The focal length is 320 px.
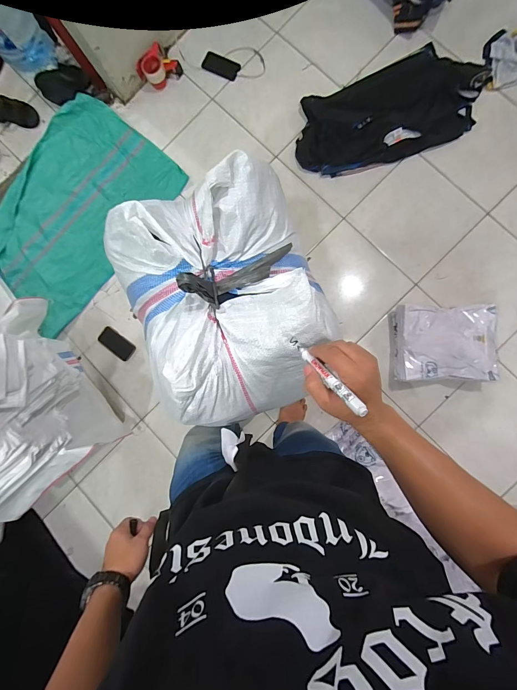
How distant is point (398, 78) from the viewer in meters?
1.356

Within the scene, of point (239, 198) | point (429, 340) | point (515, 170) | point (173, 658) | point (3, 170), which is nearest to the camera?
point (173, 658)

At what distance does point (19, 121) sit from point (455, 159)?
2.038m

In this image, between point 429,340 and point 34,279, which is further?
point 34,279

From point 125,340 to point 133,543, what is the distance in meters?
1.054

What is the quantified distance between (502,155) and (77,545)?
2.491 metres

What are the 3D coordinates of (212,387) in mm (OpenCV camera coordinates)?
(-72, 66, 496)

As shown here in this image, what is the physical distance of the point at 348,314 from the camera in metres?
1.336

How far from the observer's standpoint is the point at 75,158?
4.831 ft

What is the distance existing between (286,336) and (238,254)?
163mm

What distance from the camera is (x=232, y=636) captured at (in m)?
0.210

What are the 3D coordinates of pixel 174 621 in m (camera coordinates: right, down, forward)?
(-0.060, 0.199, 0.229)

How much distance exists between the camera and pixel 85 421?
3.782 feet

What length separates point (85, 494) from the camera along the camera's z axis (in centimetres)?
138.2

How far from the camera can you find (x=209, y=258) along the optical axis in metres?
0.516

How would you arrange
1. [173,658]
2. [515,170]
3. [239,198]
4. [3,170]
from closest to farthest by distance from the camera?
[173,658], [239,198], [515,170], [3,170]

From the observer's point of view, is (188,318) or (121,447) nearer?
(188,318)

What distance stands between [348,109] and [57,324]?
1.589 metres

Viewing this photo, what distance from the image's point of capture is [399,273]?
4.319ft

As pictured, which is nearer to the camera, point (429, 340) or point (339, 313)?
point (429, 340)

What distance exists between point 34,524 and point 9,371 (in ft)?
3.108

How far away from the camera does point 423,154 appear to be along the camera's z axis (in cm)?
136.1

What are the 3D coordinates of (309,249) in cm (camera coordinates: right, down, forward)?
(21.7, -40.7, 136.5)
